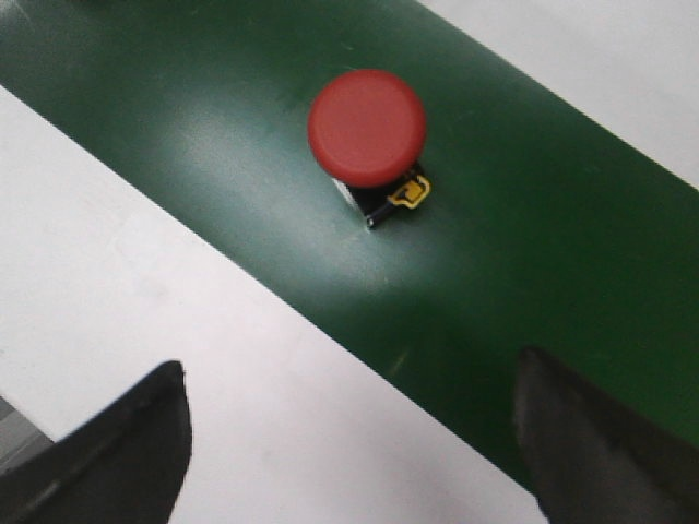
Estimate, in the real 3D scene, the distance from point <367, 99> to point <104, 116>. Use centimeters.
Somewhere around 16 cm.

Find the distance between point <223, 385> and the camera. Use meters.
0.31 m or so.

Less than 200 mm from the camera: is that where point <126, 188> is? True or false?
false

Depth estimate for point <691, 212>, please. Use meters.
That's 0.24 m.

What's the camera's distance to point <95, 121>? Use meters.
0.26 m from the camera.

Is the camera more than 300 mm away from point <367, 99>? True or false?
false

